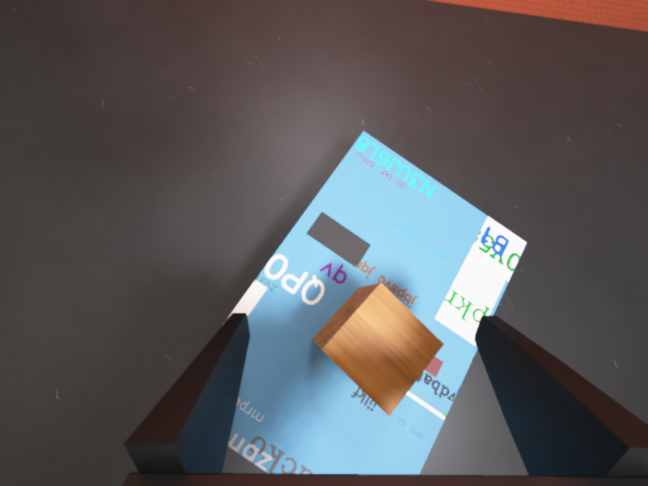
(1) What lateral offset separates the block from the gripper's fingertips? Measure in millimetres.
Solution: 7 to the right
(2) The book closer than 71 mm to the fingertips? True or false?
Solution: True.
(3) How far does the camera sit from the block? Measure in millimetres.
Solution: 124
